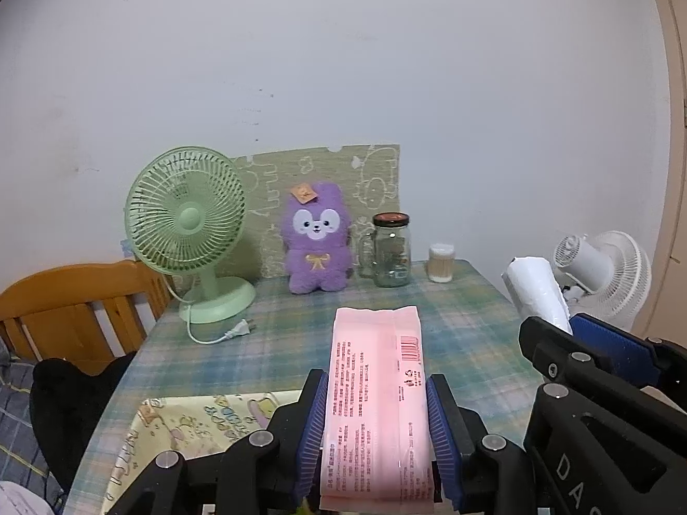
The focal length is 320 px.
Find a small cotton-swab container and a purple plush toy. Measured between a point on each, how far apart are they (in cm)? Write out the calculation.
Small cotton-swab container: pixel (441, 263), depth ≈ 64.9 cm
Purple plush toy: pixel (318, 245), depth ≈ 60.4 cm
Gap across the image ≈ 24.9 cm
Depth gap = 64.9 - 60.4 = 4.5 cm
Straight-line distance = √(gap across the image² + depth gap²) = √(24.9² + 4.5²) = 25.3 cm
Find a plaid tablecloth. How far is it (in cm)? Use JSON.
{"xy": [278, 349], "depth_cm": 47.9}
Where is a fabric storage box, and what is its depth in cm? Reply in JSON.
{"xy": [174, 427], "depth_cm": 25.5}
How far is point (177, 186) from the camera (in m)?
0.402
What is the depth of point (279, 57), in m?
0.496
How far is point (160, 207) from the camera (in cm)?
39.9
